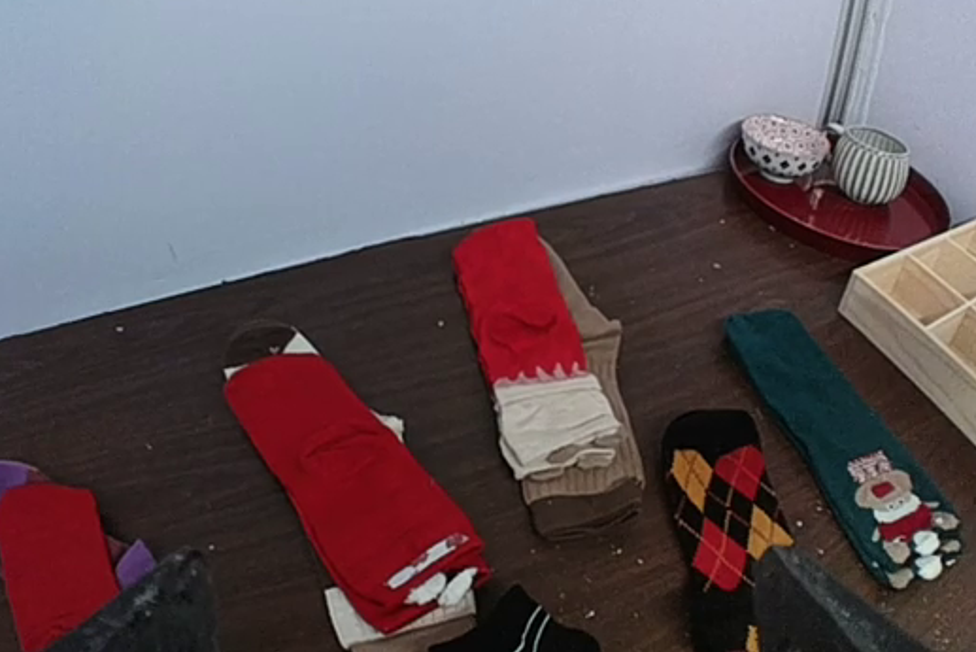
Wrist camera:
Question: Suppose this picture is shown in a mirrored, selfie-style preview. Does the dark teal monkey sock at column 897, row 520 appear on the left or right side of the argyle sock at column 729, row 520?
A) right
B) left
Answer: B

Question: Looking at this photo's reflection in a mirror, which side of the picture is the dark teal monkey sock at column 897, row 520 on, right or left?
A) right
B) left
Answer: B

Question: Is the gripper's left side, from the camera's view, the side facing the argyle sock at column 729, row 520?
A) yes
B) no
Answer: B

